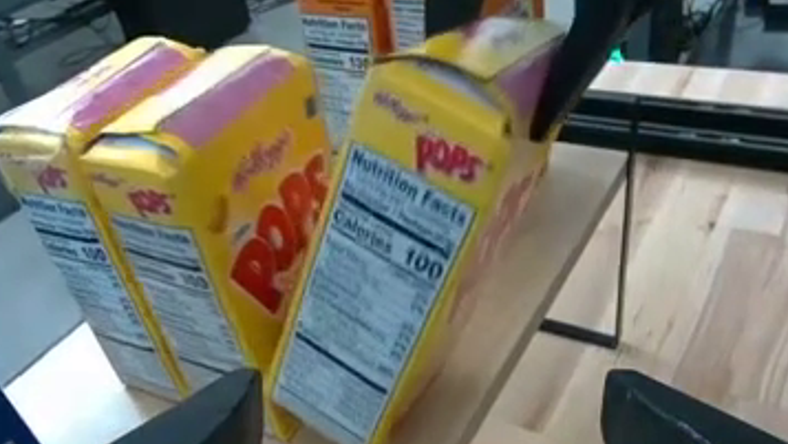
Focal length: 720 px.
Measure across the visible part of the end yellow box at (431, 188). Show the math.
Real span ≈ 13.9 cm
Edges: (339, 441), (493, 20)
Span in the image = √((493 − 339)² + (441 − 20)²) = 448 px
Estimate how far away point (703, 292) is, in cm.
50.3
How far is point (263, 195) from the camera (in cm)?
22.3
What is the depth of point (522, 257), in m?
0.332
